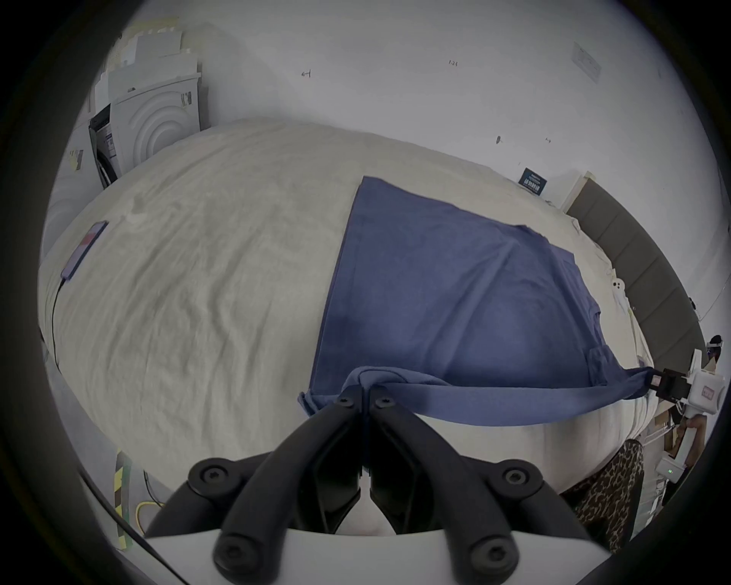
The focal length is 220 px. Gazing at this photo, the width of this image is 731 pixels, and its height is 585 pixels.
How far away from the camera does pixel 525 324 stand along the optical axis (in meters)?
0.26

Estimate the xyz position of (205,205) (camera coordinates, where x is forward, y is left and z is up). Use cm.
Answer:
(28.4, 27.5, 15.1)

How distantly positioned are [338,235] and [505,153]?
43.60 inches

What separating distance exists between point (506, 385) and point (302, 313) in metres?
0.25

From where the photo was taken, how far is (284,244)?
0.861ft

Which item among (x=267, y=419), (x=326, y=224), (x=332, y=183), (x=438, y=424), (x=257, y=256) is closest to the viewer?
(x=267, y=419)

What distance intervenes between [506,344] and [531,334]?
65 millimetres

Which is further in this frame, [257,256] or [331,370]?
[257,256]

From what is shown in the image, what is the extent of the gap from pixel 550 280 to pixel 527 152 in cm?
93.0

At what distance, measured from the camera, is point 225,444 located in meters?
0.12

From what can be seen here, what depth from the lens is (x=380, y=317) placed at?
0.23 metres

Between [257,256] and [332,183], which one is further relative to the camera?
[332,183]

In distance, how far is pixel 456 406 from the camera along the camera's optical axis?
5.79 inches

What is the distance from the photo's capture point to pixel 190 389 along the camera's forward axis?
140 millimetres

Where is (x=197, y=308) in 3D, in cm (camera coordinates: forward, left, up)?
(18.6, 18.2, -1.6)

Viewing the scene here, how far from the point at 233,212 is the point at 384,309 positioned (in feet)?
0.90

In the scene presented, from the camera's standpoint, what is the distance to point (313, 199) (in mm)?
333

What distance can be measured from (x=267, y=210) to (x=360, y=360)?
0.860ft

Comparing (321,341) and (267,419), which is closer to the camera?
(267,419)

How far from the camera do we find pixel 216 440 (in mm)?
123

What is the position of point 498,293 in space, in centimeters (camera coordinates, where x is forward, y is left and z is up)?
(28.8, -20.0, 0.0)

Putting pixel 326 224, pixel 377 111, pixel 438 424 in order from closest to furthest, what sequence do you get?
pixel 438 424
pixel 326 224
pixel 377 111

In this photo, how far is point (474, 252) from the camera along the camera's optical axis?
0.33 m
